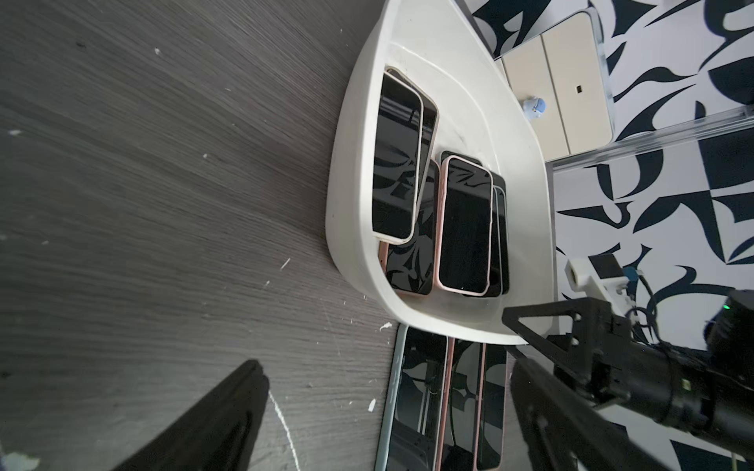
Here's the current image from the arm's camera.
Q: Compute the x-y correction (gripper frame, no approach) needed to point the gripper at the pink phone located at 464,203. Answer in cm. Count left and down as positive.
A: [-10.0, 3.3]
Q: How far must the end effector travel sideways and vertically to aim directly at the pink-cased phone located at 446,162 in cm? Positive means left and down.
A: [-7.6, -1.0]
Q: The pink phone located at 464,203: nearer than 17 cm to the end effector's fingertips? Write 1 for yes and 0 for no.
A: 0
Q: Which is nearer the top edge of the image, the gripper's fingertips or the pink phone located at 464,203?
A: the pink phone located at 464,203
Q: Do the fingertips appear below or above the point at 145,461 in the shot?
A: above
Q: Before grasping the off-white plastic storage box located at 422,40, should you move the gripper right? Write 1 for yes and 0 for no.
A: 1
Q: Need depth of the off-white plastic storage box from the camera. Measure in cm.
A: 27.5
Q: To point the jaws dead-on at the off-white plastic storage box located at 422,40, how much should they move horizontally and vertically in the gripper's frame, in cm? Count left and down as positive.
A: [-4.1, -12.7]
